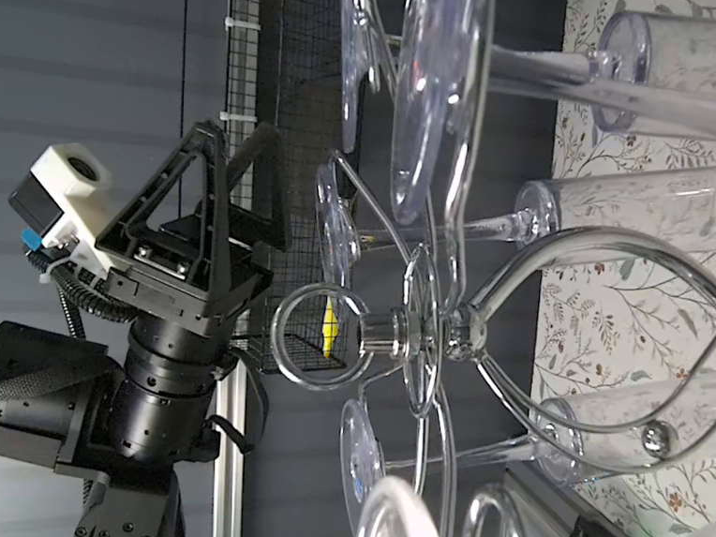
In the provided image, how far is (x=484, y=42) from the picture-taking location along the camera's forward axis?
12.2cm

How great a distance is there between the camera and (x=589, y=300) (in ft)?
2.191

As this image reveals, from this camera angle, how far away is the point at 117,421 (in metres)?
0.414

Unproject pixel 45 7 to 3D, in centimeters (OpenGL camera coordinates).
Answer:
(-30.0, 23.9, -69.3)

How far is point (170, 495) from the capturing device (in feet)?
1.376

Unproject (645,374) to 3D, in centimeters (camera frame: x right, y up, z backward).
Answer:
(27.7, -9.6, -56.6)

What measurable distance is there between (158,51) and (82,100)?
0.298 ft

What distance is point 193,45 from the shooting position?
0.719 metres

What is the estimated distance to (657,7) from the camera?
0.577 metres

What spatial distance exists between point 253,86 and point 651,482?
557mm

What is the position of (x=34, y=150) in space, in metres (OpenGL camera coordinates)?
(-0.319, 0.109, -0.704)

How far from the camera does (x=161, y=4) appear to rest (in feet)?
2.338

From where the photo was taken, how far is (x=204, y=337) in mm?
383

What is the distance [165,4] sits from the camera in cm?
71.3

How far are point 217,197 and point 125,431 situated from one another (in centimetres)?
16.0
